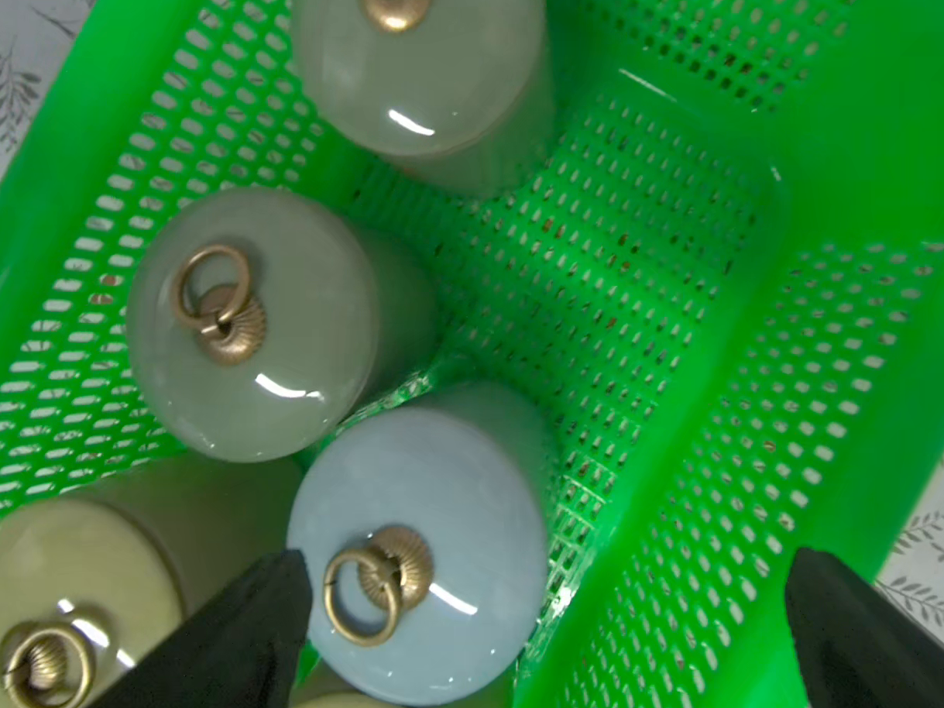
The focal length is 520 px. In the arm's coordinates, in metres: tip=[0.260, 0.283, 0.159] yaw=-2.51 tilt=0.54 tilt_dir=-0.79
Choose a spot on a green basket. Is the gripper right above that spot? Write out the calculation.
Green basket: at (746, 286)
Going straight down, the gripper lands at: (577, 431)
Error right in the image ~ 0.077 m
Error up in the image ~ 0.063 m
Image right, in the arm's axes = (cos(yaw), sin(yaw)) = (cos(-2.51), sin(-2.51)) = (-0.807, -0.590)
Image up, in the arm's axes = (-sin(yaw), cos(yaw)) = (0.590, -0.807)
Move = error right * image right + error up * image up = 0.077 * (-0.807, -0.590) + 0.063 * (0.590, -0.807) = (-0.025, -0.096) m
New position = tip + move = (0.260, 0.283) + (-0.025, -0.096) = (0.235, 0.187) m
Distance to move = sqrt((-0.025)**2 + (-0.096)**2) = 0.099 m
Lined up (within 0.02 m)? 0.099 >= 0.02, so no
